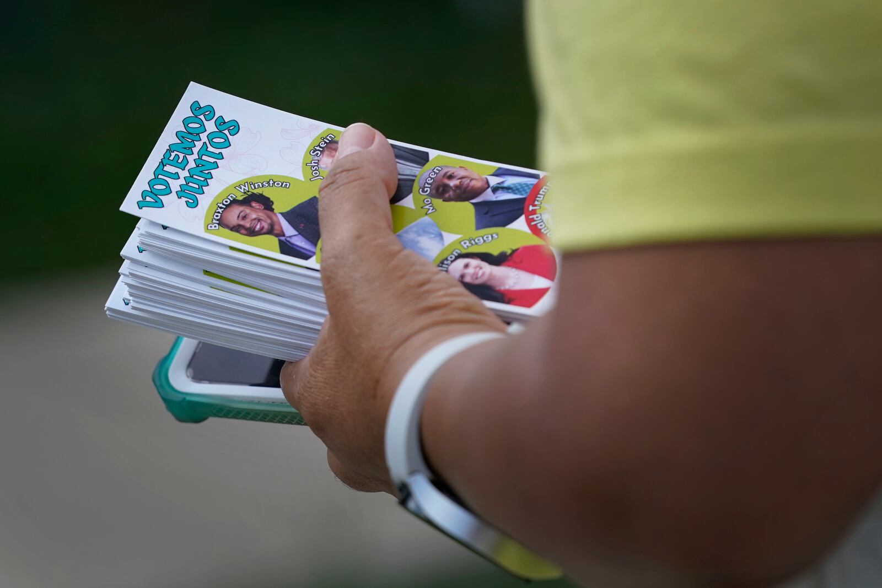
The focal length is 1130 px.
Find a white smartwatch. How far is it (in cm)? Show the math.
Position in the image: (426, 483)
Opposite edges: (403, 379), (521, 578)
Size in pixels = √((521 − 403)² + (578 − 379)²) = 231 px
Physical size ≈ 7.2 cm
Depth = focal length × physical size ÷ size in pixels = 1130 × 7.2 ÷ 231 = 35.2 cm
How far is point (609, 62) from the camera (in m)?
0.284
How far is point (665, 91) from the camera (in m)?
0.280
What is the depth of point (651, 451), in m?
0.290
